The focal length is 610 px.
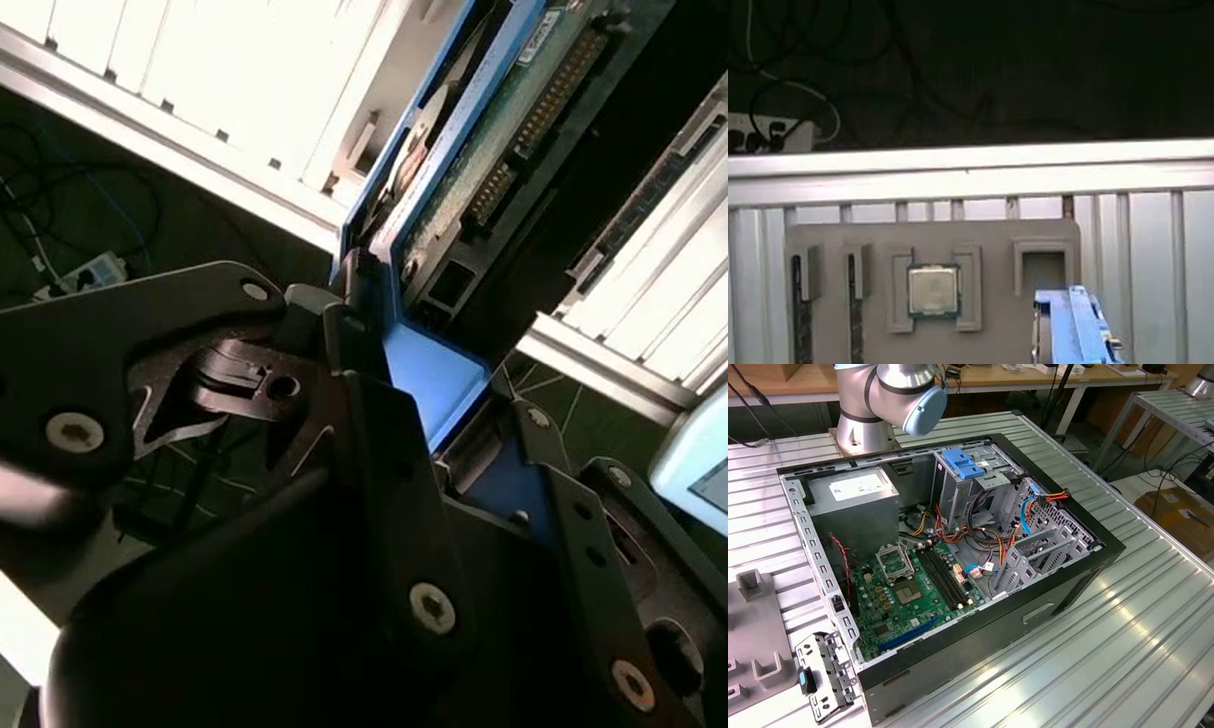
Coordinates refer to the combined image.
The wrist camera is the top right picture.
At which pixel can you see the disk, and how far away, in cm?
[1078,356], 16.0 cm

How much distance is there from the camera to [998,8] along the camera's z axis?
4.181ft

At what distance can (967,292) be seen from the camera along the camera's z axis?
423 millimetres

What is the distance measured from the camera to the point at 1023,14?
4.169 ft

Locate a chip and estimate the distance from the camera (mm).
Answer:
(934, 290), 423 mm

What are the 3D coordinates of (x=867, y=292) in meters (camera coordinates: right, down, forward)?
(-0.070, 0.076, 0.426)

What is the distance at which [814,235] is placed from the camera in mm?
441

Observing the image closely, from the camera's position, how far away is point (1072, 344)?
17.1 cm

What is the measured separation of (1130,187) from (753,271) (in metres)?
0.277

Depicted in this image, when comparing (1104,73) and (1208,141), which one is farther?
(1104,73)

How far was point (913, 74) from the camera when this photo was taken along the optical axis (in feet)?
4.222

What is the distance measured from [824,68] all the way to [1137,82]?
65.0 centimetres

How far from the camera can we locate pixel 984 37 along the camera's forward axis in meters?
1.276

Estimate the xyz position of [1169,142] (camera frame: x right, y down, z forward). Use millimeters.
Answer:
(144, -29, 431)

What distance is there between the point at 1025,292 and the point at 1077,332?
25.3 centimetres

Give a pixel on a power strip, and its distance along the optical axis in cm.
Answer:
(753, 136), 130.1 cm

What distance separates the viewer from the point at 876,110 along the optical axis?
4.240ft

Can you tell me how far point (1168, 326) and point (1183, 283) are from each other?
34 millimetres

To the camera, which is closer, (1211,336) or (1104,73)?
(1211,336)
